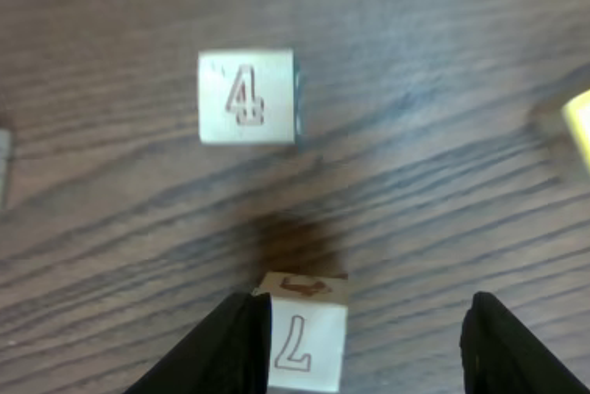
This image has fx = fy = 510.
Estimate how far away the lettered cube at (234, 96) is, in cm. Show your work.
Actual size: about 3.2 cm
Edge pixels: (199, 96), (298, 96)
Size in pixels = 298 - 199 = 99 px
Depth = focal length * actual size / size in pixels = 510 * 3.2 / 99 = 16.5 cm
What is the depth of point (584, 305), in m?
0.194
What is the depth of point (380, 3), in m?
0.195
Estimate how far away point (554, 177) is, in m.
0.195
